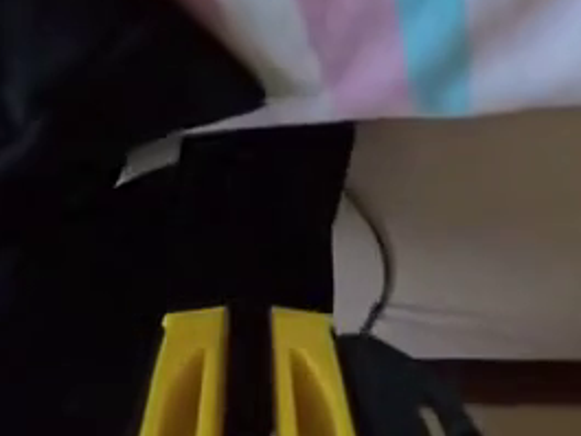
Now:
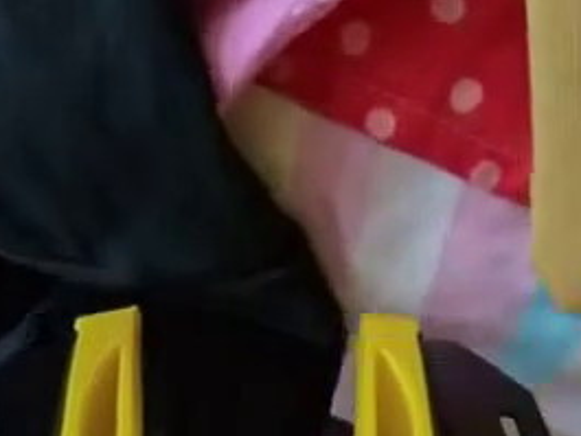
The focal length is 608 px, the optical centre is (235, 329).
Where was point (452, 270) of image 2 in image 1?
out of view
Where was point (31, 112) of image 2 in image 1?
out of view
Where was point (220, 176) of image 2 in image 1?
out of view
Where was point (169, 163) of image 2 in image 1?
out of view
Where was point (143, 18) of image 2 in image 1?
out of view
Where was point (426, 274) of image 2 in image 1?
out of view
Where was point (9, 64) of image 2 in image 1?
out of view
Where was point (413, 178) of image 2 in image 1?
out of view
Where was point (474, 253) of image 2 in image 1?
out of view
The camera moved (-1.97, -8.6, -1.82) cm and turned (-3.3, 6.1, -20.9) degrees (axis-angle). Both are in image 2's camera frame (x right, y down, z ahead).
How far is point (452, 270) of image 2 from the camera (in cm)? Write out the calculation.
Match in image 1: out of view, so can't triangulate
Depth ~ 16.0 cm
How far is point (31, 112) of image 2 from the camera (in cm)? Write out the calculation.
Match in image 1: out of view, so can't triangulate
Depth ~ 16.0 cm
